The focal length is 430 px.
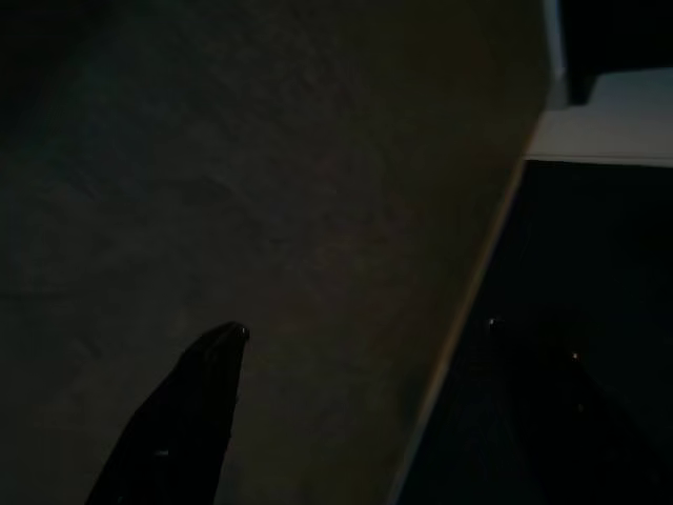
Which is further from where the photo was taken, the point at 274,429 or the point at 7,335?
the point at 274,429

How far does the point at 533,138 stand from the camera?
2.893ft

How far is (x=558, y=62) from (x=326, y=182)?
0.72m

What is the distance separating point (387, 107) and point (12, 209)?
35.0cm

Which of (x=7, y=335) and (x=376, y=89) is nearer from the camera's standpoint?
(x=7, y=335)

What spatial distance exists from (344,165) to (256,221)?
0.12 m

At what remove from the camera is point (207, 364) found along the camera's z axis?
0.278 ft

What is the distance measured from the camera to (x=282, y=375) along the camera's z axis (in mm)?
406

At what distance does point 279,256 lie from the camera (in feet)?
1.23

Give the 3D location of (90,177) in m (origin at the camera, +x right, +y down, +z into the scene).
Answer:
(-0.148, -0.044, 0.250)

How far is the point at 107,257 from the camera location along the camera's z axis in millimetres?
265

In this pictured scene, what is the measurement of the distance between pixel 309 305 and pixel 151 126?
217 millimetres

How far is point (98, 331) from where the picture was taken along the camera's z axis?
26.9 cm

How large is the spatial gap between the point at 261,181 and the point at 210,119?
0.06 m

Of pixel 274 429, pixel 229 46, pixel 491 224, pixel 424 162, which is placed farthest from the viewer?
pixel 491 224

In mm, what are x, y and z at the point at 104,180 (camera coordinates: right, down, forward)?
(-143, -43, 255)

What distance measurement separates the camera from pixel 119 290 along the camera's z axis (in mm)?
275

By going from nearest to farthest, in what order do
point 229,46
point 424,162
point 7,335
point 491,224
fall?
point 7,335, point 229,46, point 424,162, point 491,224

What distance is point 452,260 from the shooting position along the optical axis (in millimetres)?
666

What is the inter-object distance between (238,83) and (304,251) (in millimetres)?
157

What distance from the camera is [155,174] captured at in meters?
0.28

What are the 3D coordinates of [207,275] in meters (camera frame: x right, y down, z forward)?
(-0.101, 0.018, 0.323)
